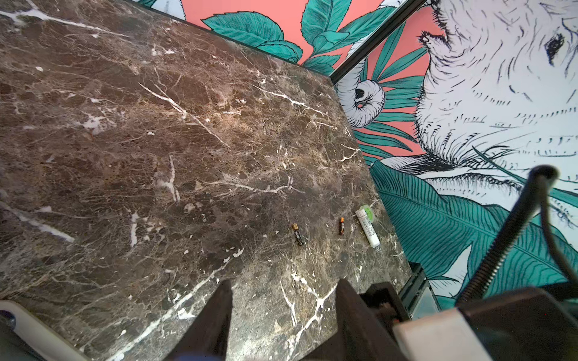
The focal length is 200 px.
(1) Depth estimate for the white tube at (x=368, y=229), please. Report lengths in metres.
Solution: 0.55
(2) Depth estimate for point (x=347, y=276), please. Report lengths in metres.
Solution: 0.46
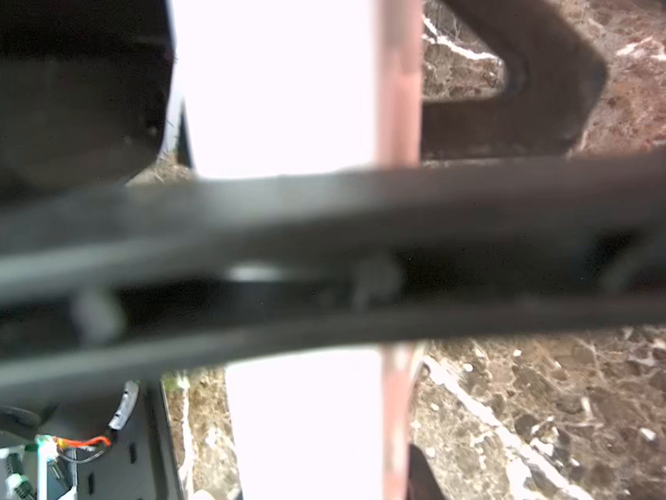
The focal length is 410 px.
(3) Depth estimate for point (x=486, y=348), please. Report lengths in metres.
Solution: 0.27
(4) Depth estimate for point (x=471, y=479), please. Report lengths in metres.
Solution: 0.24
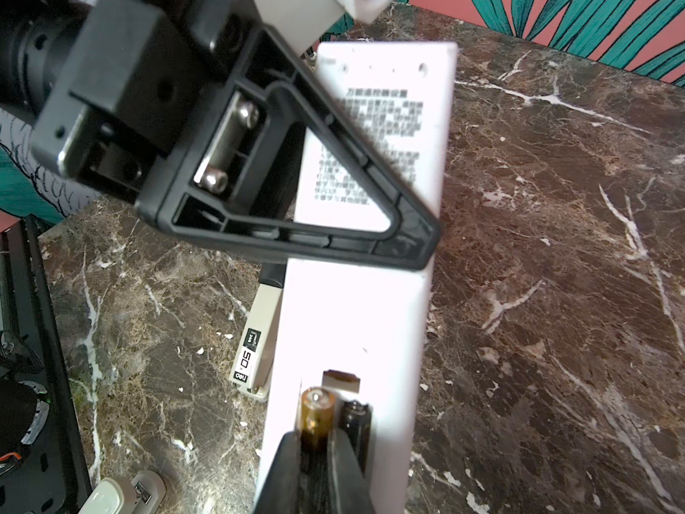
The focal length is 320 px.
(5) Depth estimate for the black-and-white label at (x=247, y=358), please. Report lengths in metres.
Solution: 0.25
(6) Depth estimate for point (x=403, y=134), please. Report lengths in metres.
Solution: 0.11
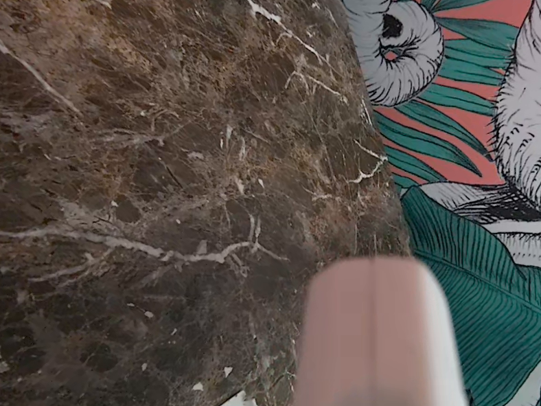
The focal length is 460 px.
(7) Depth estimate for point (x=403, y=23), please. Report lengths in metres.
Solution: 0.78
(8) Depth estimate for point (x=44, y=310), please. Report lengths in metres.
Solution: 0.26
